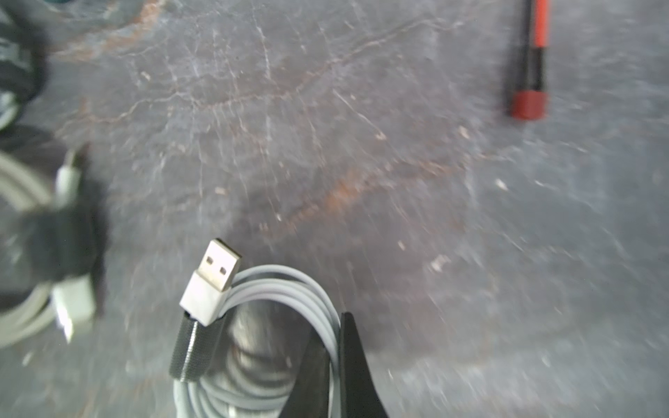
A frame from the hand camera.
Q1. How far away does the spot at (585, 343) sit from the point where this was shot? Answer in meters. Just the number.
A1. 0.118

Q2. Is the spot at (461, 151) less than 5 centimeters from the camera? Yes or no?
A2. no

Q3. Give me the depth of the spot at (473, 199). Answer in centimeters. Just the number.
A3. 11.3

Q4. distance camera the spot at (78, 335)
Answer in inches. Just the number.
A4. 3.9

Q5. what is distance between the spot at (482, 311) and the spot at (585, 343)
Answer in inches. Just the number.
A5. 2.3

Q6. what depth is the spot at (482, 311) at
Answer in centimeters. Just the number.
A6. 11.4

